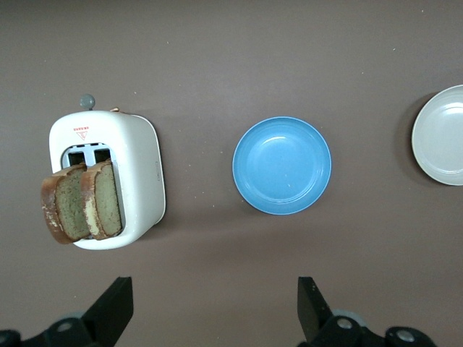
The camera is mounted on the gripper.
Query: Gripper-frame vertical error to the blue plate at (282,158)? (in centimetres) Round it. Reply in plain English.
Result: The gripper should go 6 cm up.
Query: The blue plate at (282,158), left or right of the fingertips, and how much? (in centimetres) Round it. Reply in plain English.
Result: About 11 cm right.
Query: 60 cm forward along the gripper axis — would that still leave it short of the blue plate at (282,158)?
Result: Nope.
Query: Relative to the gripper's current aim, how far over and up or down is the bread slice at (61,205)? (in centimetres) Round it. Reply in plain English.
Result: 22 cm left and 1 cm up.
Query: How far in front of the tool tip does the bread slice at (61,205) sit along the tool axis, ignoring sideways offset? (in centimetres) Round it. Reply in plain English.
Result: Looks like 21 cm.
